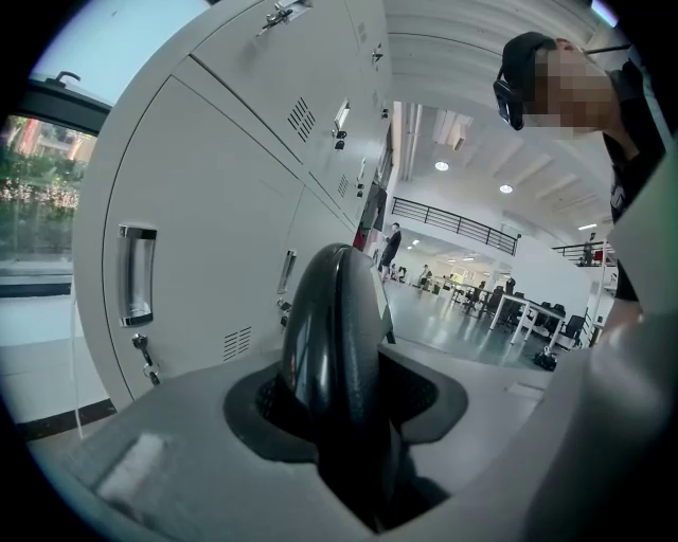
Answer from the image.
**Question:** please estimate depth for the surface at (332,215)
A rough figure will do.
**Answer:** 49 cm

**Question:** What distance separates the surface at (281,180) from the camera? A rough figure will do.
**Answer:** 24 cm

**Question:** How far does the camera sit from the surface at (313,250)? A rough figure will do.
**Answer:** 44 cm

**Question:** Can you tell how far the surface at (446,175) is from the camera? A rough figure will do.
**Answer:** 573 cm

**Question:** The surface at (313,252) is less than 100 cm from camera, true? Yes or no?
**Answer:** yes

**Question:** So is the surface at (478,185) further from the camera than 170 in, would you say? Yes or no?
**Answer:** yes

